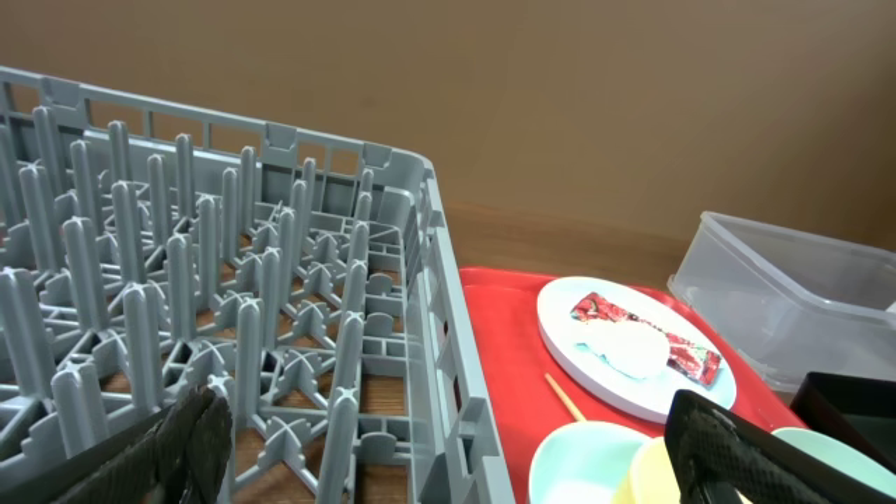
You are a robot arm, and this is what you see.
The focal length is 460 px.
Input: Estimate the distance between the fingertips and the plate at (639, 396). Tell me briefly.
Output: About 30.9 centimetres.
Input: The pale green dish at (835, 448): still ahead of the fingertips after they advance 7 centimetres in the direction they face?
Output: Yes
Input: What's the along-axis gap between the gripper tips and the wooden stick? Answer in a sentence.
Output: It's 20.0 centimetres.
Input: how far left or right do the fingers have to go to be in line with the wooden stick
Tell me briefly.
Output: 8.5 centimetres right to line up with the wooden stick.
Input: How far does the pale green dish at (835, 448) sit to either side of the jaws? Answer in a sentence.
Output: That's 27.3 centimetres right.
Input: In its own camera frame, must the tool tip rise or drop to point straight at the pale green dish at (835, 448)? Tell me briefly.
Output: Down, in its own frame.
